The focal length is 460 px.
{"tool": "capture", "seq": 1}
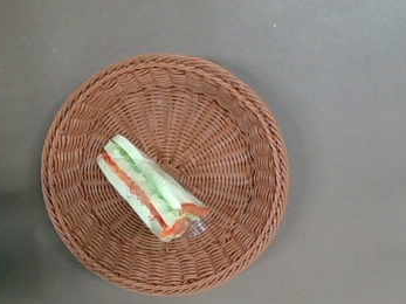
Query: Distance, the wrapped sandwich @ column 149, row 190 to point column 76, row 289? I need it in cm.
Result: 22.6
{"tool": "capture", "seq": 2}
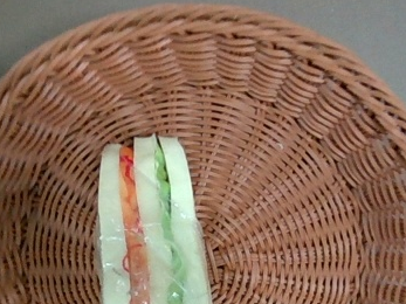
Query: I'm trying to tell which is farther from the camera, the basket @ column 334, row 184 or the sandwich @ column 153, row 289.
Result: basket
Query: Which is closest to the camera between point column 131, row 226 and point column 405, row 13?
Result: point column 131, row 226
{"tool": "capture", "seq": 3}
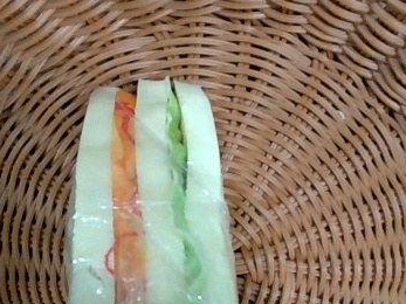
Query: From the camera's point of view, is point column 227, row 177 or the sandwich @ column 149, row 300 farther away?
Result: point column 227, row 177
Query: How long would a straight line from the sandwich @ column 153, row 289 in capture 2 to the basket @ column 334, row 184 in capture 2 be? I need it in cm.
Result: 13.7
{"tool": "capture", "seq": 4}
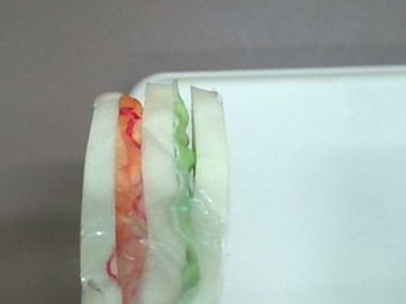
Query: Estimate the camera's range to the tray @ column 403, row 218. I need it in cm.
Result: 39.3
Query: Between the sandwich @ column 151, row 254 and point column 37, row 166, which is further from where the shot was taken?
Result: point column 37, row 166
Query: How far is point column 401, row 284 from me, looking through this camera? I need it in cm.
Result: 39.6
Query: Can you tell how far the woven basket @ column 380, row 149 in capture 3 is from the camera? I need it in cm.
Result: 20.2
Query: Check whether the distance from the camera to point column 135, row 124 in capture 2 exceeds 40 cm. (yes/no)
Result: No.
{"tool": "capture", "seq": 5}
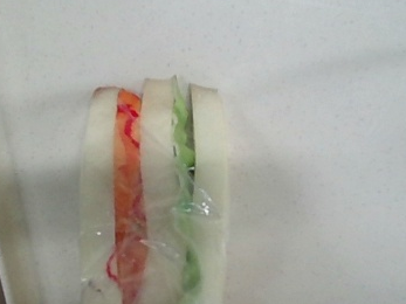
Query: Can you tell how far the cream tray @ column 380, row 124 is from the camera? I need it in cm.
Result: 18.2
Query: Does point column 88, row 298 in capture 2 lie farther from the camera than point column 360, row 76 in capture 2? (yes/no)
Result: Yes.
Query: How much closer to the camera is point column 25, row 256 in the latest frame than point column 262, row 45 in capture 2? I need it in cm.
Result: 4.5
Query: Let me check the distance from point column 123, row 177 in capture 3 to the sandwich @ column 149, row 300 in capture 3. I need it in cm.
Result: 4.3
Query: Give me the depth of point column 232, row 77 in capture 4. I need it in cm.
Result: 37.8
